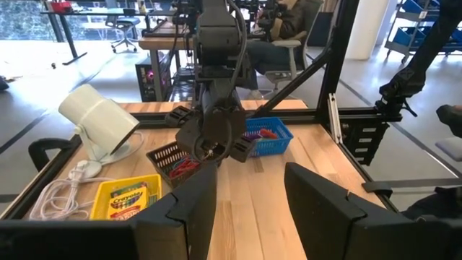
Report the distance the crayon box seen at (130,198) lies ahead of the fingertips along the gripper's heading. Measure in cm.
Around 27.0 cm to go.
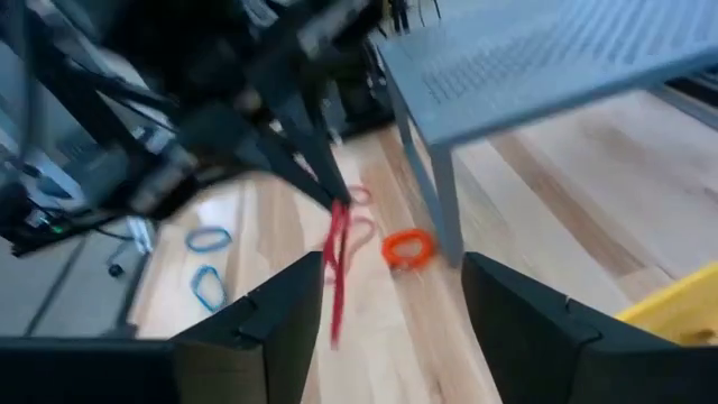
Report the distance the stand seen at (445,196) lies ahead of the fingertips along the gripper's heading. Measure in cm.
Around 17.9 cm to go.
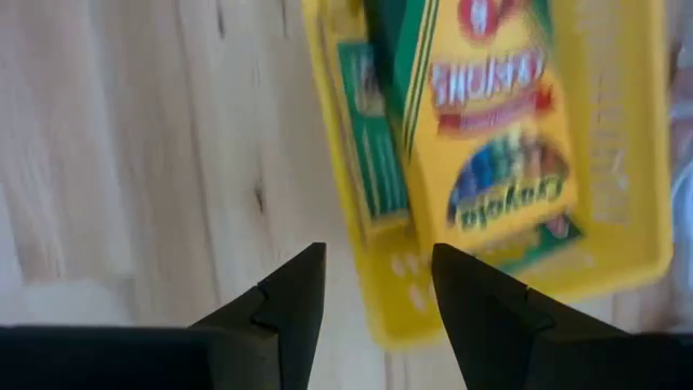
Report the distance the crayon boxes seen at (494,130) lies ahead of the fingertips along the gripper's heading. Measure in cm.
Around 3.2 cm to go.
